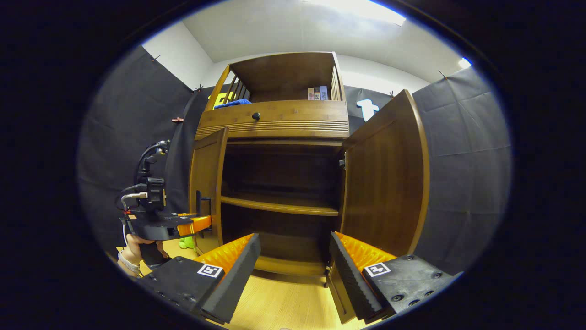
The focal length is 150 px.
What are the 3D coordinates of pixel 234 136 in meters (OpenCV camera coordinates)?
(-0.194, -0.117, 0.443)

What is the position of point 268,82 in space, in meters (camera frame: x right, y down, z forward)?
(-0.164, -0.639, 0.797)

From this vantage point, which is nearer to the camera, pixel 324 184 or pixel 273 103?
pixel 273 103

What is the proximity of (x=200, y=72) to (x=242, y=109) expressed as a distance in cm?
199.6

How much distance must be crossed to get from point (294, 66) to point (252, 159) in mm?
671

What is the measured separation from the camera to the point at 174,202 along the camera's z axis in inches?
31.73

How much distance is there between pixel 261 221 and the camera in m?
0.81

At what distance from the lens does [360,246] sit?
3.95 inches

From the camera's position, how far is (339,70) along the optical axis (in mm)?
456

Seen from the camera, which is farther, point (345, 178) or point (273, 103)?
point (273, 103)

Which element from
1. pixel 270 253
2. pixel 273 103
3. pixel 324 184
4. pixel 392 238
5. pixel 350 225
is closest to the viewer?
pixel 392 238

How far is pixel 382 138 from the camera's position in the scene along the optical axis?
18.9 cm

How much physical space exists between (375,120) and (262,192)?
70.9 centimetres

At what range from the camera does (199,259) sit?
73 mm

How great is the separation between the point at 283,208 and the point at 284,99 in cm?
78.7

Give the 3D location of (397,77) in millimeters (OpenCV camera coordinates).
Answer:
(1399, -1391, 1229)

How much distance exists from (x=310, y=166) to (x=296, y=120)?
414 millimetres

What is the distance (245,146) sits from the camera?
0.49 m

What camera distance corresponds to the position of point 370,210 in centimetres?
21.7

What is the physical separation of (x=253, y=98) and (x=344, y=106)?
744 millimetres

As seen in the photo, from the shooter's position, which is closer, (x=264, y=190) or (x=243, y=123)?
(x=243, y=123)

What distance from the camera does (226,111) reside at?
0.47 m

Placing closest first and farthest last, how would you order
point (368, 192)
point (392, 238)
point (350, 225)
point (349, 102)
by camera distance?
point (392, 238), point (368, 192), point (350, 225), point (349, 102)
